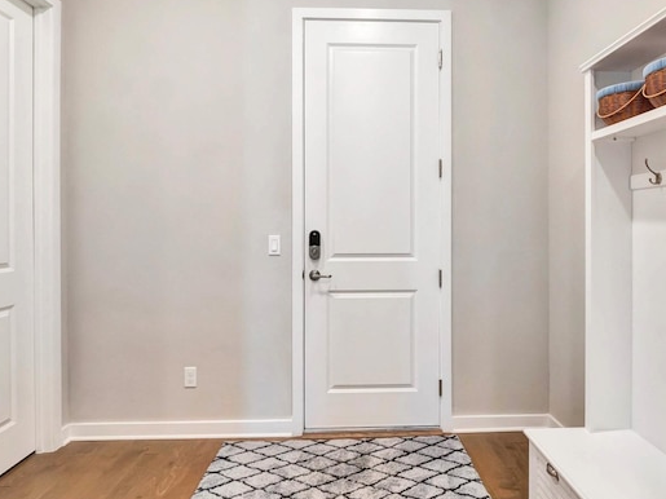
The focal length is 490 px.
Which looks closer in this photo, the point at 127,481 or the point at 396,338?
the point at 127,481

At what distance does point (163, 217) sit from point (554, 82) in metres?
2.33

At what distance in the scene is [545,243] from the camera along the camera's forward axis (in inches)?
109

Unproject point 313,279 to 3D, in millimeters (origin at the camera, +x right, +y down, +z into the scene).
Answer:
(-107, 170, 2776)

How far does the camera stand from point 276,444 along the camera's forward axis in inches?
106

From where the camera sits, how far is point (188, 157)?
2780 mm

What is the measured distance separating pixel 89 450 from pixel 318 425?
1.21m

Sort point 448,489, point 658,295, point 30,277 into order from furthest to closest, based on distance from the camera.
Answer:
1. point 30,277
2. point 448,489
3. point 658,295

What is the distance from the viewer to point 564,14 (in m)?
2.51

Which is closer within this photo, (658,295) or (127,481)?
(658,295)

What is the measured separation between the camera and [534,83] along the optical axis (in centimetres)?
273

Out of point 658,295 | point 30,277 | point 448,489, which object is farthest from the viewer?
point 30,277

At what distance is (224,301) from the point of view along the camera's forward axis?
2.81m

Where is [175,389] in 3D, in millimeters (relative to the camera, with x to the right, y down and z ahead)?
(-887, 789, 2832)

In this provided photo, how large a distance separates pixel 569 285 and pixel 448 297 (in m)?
0.65

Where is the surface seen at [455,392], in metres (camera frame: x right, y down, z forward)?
(0.71, 0.82, 2.82)

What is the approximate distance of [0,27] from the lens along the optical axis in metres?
2.34

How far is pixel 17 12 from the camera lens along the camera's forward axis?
2.44 m

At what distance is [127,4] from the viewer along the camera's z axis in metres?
2.72

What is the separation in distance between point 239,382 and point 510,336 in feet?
5.16

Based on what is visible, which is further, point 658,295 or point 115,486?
point 115,486

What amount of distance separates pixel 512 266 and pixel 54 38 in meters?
2.80

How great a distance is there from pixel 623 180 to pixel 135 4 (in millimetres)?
2638
